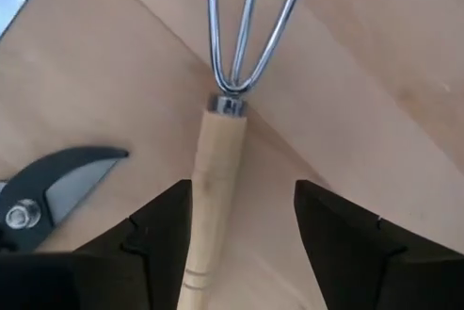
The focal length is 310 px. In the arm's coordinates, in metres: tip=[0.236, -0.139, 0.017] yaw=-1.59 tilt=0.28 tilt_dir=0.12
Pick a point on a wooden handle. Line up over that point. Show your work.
Wooden handle: at (215, 205)
Where the gripper would land: (243, 181)
Error right in the picture ≈ -0.012 m
Error up in the picture ≈ -0.006 m
Picture right, in the arm's axes = (cos(yaw), sin(yaw)) = (cos(-1.59), sin(-1.59)) = (-0.019, -1.000)
Picture up, in the arm's axes = (-sin(yaw), cos(yaw)) = (1.000, -0.019)
Move = error right · picture right + error up · picture up = -0.012 · (-0.019, -1.000) + (-0.006) · (1.000, -0.019) = (-0.006, 0.012) m
Target = tip + move = (0.236, -0.139) + (-0.006, 0.012) = (0.230, -0.127) m
Distance to move = √((-0.006)² + 0.012²) = 0.013 m
Lined up to begin with (within 0.02 m)? 0.013 < 0.02, so yes
